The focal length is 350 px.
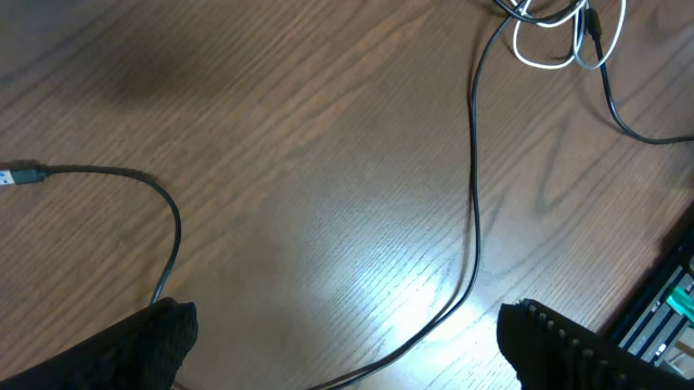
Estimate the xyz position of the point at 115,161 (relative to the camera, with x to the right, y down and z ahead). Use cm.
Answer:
(-20.5, -2.9, 30.6)

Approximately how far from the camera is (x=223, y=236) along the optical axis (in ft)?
1.06

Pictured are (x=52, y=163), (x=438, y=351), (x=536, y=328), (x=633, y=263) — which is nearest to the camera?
(x=536, y=328)

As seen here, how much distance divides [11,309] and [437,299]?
1.262 feet

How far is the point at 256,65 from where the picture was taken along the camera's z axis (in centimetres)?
32.1

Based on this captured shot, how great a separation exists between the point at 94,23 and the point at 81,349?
0.34 metres

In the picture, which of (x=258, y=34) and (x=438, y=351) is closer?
(x=258, y=34)

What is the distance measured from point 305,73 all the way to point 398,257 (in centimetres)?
20.0

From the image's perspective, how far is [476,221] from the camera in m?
0.36

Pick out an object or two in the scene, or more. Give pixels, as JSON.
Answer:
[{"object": "white cable", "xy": [578, 39]}, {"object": "black cable", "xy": [474, 163]}]

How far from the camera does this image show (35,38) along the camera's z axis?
291mm

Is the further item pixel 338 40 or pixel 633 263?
pixel 633 263

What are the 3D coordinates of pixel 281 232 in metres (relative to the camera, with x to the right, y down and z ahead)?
(-0.064, 0.035, 0.333)

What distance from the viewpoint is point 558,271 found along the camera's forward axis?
386 mm

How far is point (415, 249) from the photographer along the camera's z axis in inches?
14.02

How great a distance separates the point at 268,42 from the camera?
12.67 inches

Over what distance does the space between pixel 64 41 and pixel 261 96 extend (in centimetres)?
16.7

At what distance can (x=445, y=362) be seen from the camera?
1.209 ft
